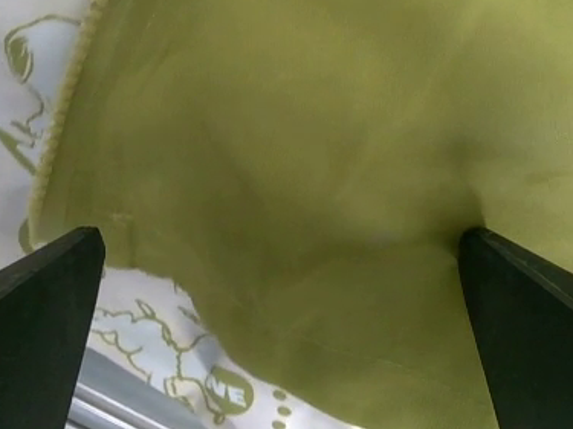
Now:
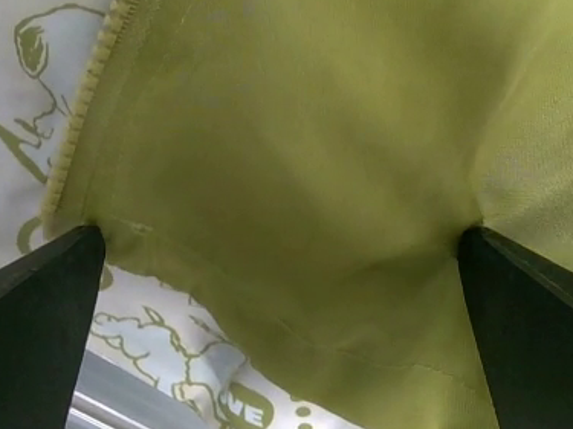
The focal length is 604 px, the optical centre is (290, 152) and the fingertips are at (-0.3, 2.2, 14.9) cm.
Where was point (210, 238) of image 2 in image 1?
[193, 230]
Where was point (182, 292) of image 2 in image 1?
[166, 279]
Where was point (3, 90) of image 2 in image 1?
out of view
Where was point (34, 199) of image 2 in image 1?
[27, 196]
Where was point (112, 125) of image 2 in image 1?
[92, 122]
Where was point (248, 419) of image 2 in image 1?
[232, 399]
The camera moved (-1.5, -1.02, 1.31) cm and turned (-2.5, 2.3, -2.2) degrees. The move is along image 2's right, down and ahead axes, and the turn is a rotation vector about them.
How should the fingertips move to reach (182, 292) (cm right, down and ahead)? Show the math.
Match in image 1: (166, 279)
Lens distortion: small
With the camera's turn undone = (166, 279) rotated by (2.5, -2.3, 2.2) degrees = (137, 247)
Disparity in x = 137 - 182 = -45 px
Pixels from centre = 137 - 290 = -153 px
Depth = (focal length · move right - pixels from centre · move ahead) / disparity = (604 · (-1.5) - (-153) · 1.31) / (-45) = (-906 - (-200.43)) / (-45) = -705.57 / (-45) = 15.7 cm
Right of the camera = (x - centre x) · depth / focal length = (182 - 290) · 15.7 / 604 = -2.8 cm
Down from the camera = (y - centre y) · depth / focal length = (292 - 152) · 15.7 / 604 = 3.6 cm
Offset = (right, down, depth) - fingertips = (-2.8, 3.6, 15.7) - (-0.3, 2.2, 14.9) = (-2.5, 1.4, 0.8) cm
Would the fingertips close on that exact spot? maybe
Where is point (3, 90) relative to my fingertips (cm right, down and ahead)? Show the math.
Match in image 1: out of view, so can't triangulate
Depth ≈ 14.5 cm
Right of the camera = (x - centre x) · depth / focal length = (3 - 290) · 14.5 / 604 = -6.9 cm
Down from the camera = (y - centre y) · depth / focal length = (90 - 152) · 14.5 / 604 = -1.5 cm
Offset = (right, down, depth) - fingertips = (-6.9, -1.5, 14.5) - (-0.3, 2.2, 14.9) = (-6.6, -3.7, -0.4) cm
Would the fingertips close on that exact spot? no
